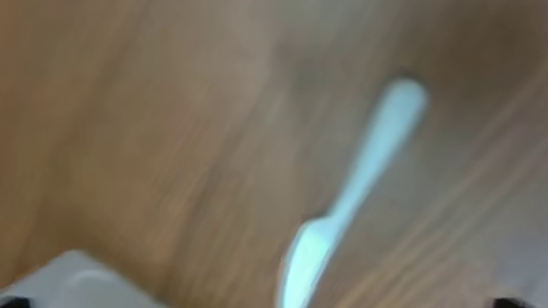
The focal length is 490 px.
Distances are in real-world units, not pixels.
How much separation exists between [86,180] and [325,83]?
17.4 cm

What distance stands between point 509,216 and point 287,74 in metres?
0.15

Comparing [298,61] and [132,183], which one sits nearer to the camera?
[298,61]

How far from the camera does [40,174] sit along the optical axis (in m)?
0.34

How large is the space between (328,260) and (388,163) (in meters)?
0.07

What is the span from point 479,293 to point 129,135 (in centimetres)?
23.4

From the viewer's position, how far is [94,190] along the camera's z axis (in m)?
0.33

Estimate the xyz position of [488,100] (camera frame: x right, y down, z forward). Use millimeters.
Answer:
(112, -28, 261)

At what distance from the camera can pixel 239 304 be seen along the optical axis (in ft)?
1.08

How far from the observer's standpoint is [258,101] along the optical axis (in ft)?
0.94

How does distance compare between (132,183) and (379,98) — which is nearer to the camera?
(379,98)

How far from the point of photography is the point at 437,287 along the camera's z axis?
0.977 ft

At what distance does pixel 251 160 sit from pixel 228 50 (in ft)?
0.22

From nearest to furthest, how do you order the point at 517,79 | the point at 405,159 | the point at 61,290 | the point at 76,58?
the point at 517,79 < the point at 405,159 < the point at 76,58 < the point at 61,290

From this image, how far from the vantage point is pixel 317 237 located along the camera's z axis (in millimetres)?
304

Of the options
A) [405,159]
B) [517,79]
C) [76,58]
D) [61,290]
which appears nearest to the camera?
[517,79]

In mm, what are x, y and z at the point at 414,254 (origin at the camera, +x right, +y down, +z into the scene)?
(83, 59, 295)

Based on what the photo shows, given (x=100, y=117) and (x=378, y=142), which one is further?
(x=100, y=117)

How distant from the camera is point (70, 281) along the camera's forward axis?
13.36 inches

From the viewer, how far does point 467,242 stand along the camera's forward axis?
28.6 cm

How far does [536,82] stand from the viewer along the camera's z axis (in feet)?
0.83

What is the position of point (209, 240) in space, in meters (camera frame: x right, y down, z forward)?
(-0.043, 0.057, 0.321)

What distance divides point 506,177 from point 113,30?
0.24 m
